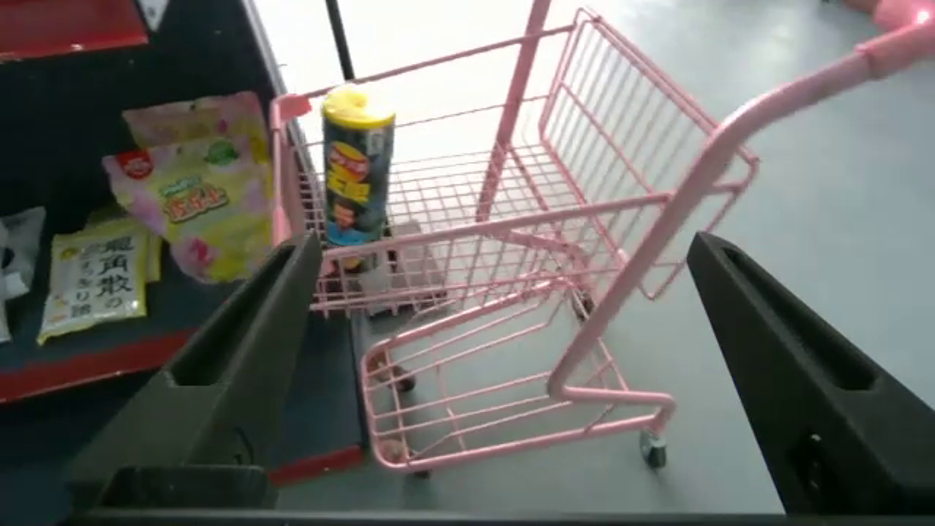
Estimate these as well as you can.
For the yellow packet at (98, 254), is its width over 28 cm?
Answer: No.
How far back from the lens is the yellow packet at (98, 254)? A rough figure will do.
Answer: 69 cm.
